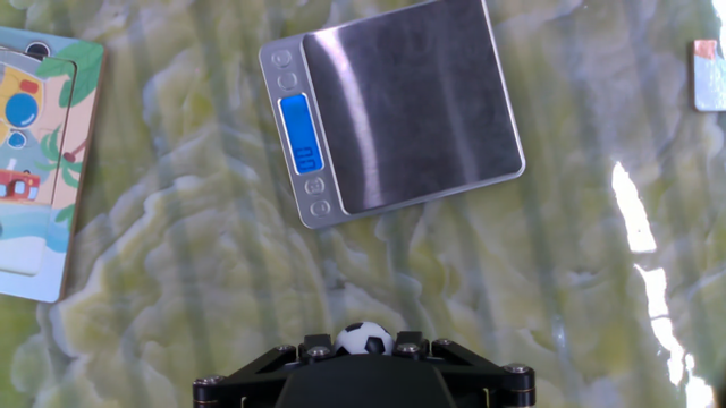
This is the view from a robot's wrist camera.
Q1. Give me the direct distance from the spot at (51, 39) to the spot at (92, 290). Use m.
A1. 0.144 m

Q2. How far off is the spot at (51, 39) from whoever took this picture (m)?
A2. 0.289 m

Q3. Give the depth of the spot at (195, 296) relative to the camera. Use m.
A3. 0.293 m

